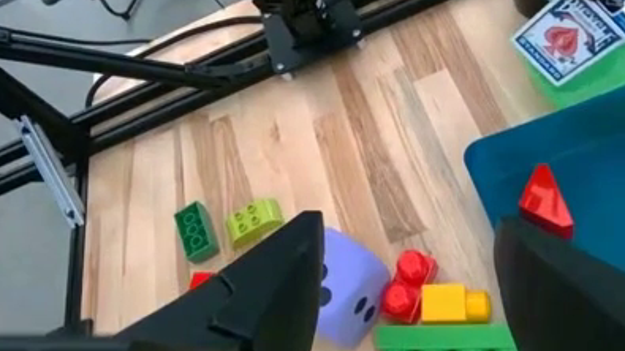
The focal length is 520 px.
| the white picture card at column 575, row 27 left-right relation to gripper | Right |
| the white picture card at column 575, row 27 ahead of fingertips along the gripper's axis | 38.3 cm |
